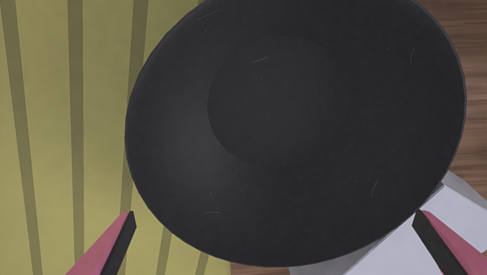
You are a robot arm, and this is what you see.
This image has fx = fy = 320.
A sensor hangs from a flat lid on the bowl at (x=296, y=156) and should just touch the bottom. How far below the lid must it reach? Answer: 0.055 m
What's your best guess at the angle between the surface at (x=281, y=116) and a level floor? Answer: 0°
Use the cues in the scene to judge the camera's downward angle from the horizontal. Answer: 60°
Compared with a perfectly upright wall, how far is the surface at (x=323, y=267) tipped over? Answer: 0°
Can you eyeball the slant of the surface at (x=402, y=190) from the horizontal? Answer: 79°
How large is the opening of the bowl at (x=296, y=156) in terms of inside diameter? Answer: 0.156 m
